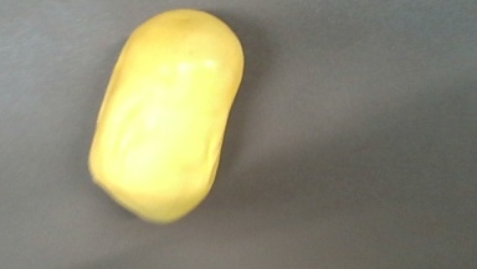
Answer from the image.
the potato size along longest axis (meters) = 0.095
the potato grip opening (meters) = 0.056
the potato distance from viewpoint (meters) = 0.203
